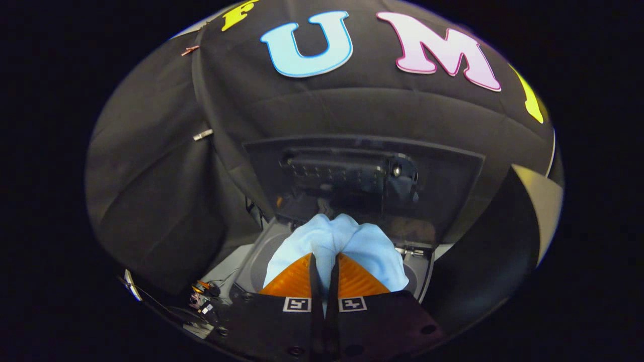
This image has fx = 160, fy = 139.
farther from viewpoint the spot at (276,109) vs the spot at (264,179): the spot at (276,109)
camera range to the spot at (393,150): 15.8 cm
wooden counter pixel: wooden counter not found
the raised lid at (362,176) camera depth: 18.5 cm
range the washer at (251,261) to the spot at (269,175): 20.5 cm
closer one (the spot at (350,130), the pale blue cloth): the pale blue cloth
